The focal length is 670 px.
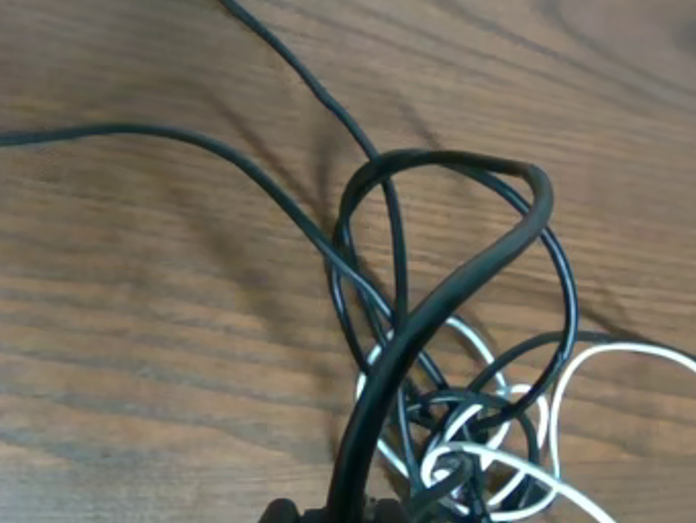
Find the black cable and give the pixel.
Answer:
[466,172]

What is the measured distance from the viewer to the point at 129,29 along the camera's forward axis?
0.281m

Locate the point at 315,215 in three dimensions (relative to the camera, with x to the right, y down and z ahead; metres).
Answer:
(-0.015, -0.020, 0.295)

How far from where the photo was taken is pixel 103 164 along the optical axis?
0.266 meters

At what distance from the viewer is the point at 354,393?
0.285 metres

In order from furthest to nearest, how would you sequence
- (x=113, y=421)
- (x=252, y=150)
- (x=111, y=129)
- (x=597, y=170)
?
(x=597, y=170)
(x=252, y=150)
(x=111, y=129)
(x=113, y=421)

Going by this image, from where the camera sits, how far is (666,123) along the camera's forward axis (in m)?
0.387

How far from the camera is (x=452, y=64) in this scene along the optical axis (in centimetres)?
33.9

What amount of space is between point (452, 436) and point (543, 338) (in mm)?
80

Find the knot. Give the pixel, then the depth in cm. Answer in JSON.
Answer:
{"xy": [472, 444], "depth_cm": 27.6}

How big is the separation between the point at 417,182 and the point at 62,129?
15.6 cm

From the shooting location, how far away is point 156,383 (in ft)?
0.842

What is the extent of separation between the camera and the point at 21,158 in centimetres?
25.5

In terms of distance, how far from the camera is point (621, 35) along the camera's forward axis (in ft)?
1.269

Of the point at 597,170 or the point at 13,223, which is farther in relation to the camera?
the point at 597,170

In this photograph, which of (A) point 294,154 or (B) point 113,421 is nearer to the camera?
(B) point 113,421

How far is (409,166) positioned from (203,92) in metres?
0.099

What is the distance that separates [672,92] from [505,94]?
0.389 ft

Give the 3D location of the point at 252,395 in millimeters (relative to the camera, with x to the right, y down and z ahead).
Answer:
(-40, 55, 269)
